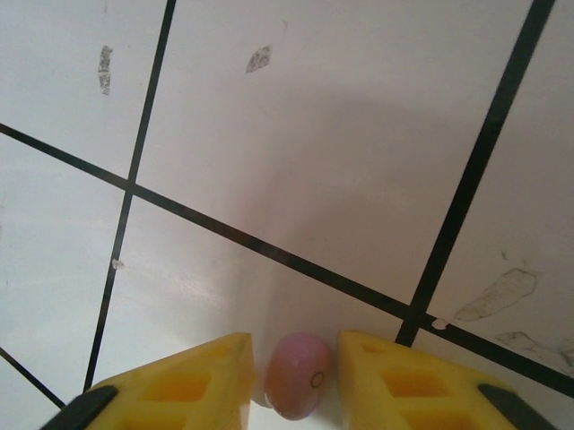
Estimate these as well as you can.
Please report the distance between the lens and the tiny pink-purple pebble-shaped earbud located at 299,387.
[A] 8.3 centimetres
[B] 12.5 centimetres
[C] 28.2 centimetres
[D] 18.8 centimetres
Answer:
[A] 8.3 centimetres
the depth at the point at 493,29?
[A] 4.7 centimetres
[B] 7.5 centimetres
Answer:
[B] 7.5 centimetres
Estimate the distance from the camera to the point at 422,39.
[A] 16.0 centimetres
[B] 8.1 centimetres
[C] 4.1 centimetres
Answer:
[B] 8.1 centimetres
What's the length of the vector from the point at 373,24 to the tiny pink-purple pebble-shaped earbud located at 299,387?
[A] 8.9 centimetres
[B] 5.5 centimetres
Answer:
[A] 8.9 centimetres
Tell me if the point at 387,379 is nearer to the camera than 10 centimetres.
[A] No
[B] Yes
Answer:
[B] Yes
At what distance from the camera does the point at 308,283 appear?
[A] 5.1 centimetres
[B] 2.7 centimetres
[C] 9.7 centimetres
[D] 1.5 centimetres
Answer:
[C] 9.7 centimetres
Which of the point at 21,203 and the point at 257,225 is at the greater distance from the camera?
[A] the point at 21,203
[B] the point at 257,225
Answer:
[A] the point at 21,203
